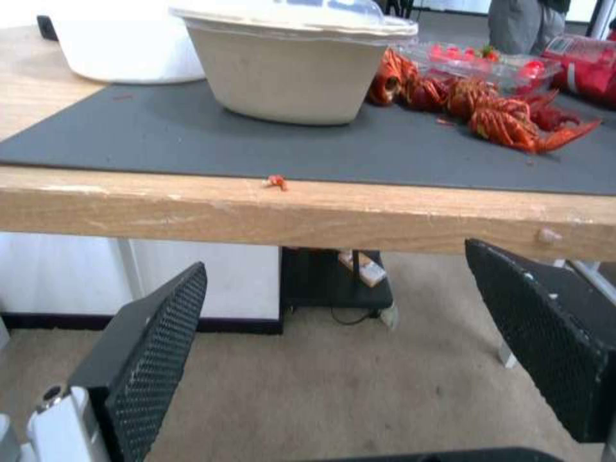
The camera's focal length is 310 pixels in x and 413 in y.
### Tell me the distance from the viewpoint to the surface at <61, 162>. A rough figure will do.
approx. 19 centimetres

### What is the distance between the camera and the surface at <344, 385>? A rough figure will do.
approx. 101 centimetres

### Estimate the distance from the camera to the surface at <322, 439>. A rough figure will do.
approx. 89 centimetres

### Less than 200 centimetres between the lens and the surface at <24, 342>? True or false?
true

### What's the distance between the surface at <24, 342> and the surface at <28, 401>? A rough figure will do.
approx. 23 centimetres

